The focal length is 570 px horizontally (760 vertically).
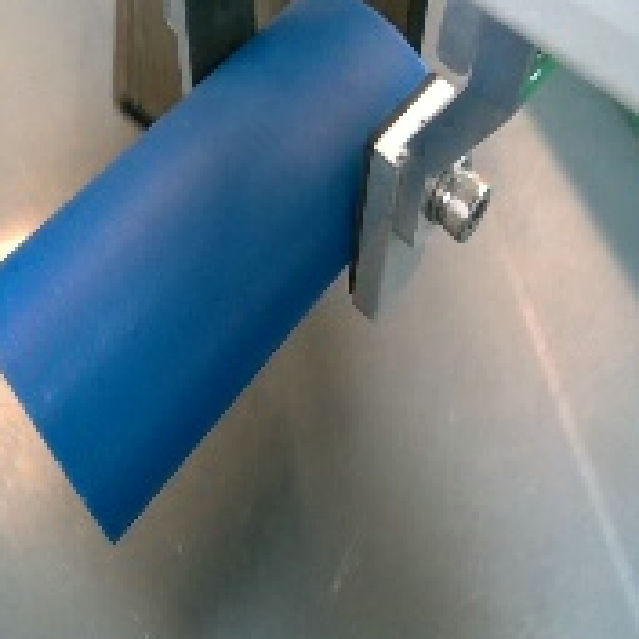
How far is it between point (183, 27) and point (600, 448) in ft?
0.488

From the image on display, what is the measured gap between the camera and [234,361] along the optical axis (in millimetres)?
123

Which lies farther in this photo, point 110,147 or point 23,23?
point 23,23

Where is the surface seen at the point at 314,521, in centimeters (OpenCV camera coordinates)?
(-0.2, 4.3, 16.1)

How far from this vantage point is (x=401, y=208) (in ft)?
0.404

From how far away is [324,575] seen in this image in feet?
0.509

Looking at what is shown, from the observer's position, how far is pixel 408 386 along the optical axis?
18.1 centimetres

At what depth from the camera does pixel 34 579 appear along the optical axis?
15.1cm

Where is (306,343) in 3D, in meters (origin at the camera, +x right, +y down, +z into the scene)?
(-0.004, 0.006, 0.187)

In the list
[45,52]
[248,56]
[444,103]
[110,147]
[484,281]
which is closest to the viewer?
[444,103]

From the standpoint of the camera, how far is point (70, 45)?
25.3 centimetres

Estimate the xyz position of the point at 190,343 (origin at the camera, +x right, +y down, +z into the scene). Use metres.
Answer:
(-0.027, 0.004, 0.115)

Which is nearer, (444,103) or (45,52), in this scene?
(444,103)

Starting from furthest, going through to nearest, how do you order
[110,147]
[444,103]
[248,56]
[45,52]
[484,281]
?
[45,52], [110,147], [484,281], [248,56], [444,103]

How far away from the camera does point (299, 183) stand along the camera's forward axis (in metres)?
0.127

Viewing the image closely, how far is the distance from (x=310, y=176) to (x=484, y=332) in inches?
3.45

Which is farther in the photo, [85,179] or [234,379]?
[85,179]

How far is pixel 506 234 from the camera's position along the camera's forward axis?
20.9 centimetres

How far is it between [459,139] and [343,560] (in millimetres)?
90

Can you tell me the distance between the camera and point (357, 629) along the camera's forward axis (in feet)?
0.490

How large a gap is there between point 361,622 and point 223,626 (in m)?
0.036

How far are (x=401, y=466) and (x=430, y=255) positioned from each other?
0.202 feet
